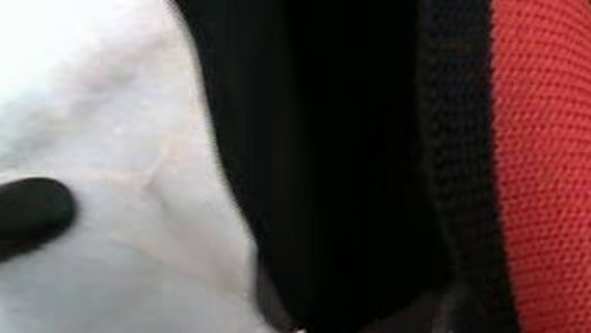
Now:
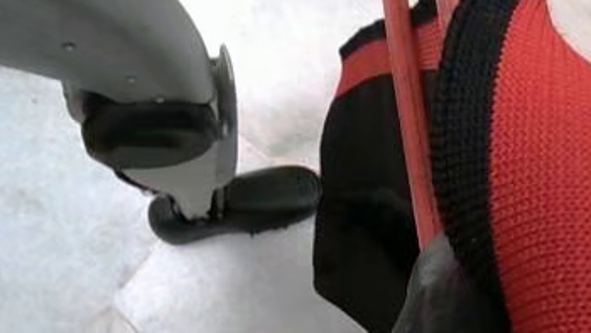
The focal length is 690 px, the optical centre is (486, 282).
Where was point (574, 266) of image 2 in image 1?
moved
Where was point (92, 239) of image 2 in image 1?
out of view
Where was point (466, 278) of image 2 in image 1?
on the gripper
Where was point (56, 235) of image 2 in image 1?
out of view
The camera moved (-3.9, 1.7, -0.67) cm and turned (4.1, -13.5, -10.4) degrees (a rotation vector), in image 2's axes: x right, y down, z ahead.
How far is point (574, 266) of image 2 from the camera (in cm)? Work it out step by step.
Match in image 1: it moved, so can't triangulate
Estimated depth: about 6.1 cm
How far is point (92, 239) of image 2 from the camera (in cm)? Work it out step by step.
Match in image 1: out of view, so can't triangulate
Estimated depth: about 74.9 cm
